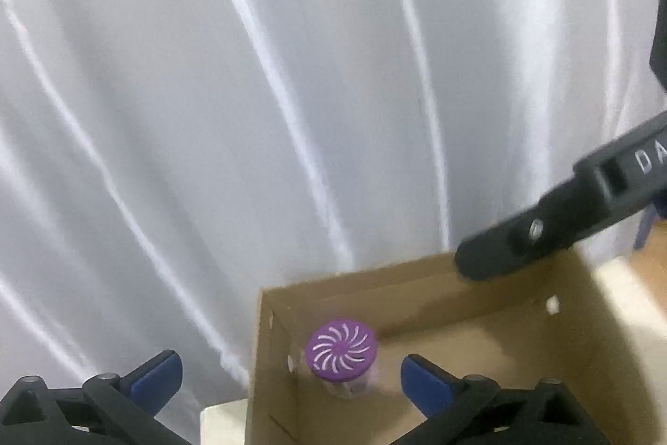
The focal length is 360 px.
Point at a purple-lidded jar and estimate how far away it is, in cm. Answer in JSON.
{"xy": [341, 351], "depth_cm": 31.0}
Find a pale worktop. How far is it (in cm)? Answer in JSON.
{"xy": [222, 422], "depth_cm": 35.4}
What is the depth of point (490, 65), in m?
0.281
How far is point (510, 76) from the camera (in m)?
0.279
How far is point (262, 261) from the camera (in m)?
0.357
